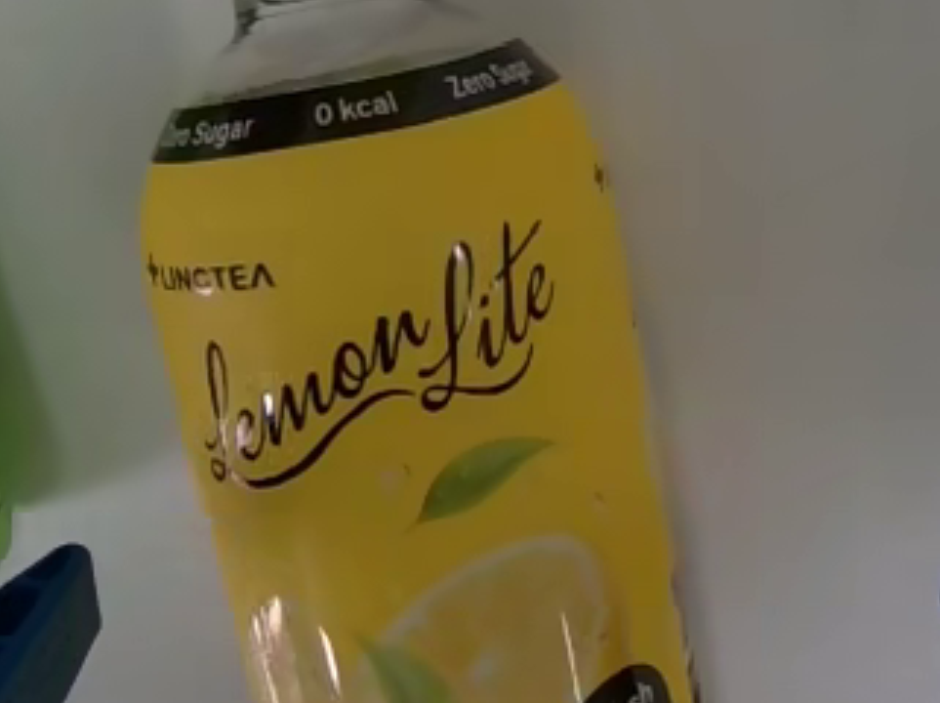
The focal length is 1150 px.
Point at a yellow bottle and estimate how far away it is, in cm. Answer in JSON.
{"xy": [393, 306], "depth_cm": 12.9}
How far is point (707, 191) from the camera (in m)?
0.179
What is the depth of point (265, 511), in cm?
13.8
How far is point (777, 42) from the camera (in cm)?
17.1
